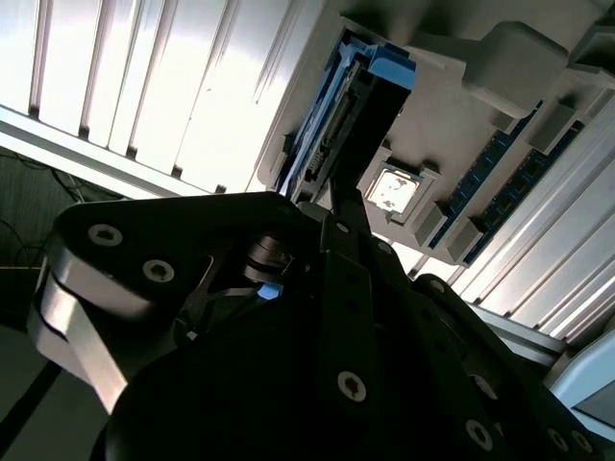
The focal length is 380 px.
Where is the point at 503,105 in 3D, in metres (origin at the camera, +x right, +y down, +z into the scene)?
(0.080, -0.050, 0.154)

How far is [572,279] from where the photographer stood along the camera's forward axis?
37.2cm

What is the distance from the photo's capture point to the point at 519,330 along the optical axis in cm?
40.7

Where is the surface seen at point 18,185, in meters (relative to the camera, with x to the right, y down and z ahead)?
(-0.948, -0.142, 1.238)

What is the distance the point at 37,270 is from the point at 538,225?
5.266 ft

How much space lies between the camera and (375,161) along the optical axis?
302 millimetres

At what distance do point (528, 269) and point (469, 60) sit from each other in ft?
0.912

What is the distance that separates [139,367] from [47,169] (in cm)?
141.5

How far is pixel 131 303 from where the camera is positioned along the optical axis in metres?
0.070

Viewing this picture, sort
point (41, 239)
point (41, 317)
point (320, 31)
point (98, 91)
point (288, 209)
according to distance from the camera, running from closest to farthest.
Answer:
point (41, 317) → point (288, 209) → point (320, 31) → point (98, 91) → point (41, 239)

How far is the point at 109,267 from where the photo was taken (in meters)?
0.070

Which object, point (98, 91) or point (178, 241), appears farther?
point (98, 91)

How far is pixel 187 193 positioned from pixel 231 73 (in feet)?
0.365

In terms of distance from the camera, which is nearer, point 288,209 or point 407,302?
point 407,302

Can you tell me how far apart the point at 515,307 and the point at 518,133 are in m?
0.205

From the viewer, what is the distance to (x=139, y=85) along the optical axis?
29.2cm

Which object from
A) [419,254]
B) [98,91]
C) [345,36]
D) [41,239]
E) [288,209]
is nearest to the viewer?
[288,209]

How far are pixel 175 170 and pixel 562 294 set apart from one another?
0.395m

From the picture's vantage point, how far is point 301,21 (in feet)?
0.881

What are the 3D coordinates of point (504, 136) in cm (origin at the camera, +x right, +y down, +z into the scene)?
(14.9, -6.9, 28.4)

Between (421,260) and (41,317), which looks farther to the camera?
(421,260)

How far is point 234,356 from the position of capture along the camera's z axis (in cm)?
7.0

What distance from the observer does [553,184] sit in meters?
0.325
